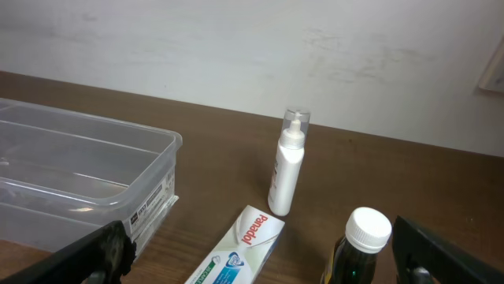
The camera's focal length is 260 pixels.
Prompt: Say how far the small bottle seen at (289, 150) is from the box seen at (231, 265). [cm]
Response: 13.8 cm.

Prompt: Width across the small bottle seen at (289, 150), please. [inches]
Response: 1.2 in.

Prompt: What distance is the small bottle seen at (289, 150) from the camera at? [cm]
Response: 30.1 cm.

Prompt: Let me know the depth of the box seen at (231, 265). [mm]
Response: 243 mm.

